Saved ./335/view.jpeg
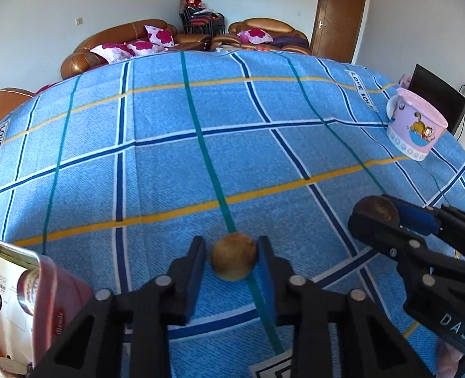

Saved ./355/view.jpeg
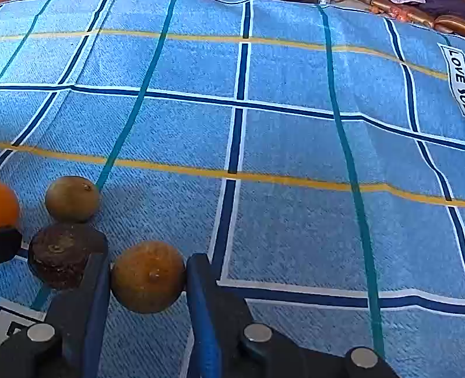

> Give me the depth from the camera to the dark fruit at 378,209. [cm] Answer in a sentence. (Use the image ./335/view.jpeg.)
Seen from the camera, the dark fruit at 378,209 lies at a depth of 10.8 cm.
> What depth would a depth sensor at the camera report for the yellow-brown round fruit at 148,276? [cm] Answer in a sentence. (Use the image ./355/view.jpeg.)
The camera depth at the yellow-brown round fruit at 148,276 is 10.9 cm.
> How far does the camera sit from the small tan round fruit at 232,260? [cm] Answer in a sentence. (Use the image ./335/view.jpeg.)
The small tan round fruit at 232,260 lies at roughly 10.1 cm from the camera.
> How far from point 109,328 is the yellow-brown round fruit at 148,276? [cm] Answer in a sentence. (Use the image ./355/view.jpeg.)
The vector from the yellow-brown round fruit at 148,276 to point 109,328 has a length of 5.0 cm.
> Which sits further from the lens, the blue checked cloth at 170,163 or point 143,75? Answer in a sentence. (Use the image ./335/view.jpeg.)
Of point 143,75 and the blue checked cloth at 170,163, the one with the larger depth is point 143,75.
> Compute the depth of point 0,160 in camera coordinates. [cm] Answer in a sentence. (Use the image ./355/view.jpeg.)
The depth of point 0,160 is 20.5 cm.
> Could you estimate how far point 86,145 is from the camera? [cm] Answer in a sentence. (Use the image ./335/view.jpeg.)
The distance from the camera to point 86,145 is 16.3 cm.
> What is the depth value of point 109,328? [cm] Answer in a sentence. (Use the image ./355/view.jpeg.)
The distance between the lens and point 109,328 is 13.8 cm.
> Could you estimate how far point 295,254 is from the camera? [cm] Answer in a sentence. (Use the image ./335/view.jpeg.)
The z-distance from the camera to point 295,254 is 12.4 cm.
